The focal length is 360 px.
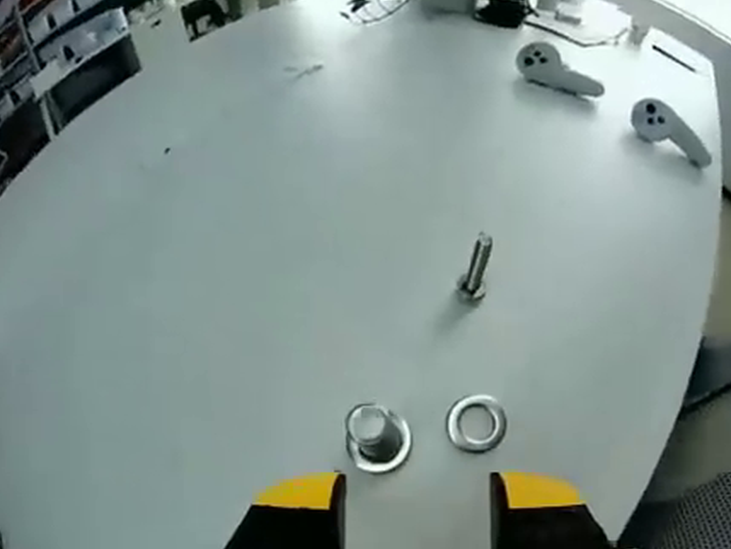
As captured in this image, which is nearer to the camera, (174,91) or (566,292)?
(566,292)

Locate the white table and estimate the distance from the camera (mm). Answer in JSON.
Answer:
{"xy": [186, 273], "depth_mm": 283}

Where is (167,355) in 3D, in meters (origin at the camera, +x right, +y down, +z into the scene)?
(-0.153, 0.056, 0.242)

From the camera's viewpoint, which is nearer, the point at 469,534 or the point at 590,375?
the point at 469,534

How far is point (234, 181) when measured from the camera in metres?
0.344

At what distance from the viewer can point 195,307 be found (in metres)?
0.263

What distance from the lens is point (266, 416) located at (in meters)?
0.210

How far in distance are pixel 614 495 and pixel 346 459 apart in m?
0.171

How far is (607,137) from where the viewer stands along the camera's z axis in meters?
0.355

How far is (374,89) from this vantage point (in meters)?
0.429

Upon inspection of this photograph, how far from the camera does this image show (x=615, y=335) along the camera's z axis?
213 millimetres

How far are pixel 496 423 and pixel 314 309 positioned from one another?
142 mm

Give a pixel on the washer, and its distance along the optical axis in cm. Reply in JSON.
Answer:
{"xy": [476, 425], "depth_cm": 19.3}

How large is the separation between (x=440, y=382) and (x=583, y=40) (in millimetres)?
864

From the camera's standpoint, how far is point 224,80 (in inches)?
20.54

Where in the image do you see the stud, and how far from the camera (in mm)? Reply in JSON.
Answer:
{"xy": [377, 437], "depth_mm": 136}

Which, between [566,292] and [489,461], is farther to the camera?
[566,292]

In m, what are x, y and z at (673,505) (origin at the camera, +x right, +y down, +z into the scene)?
(0.205, 0.152, 0.137)

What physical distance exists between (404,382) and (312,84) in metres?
0.426

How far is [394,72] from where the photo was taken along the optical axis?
0.459 metres
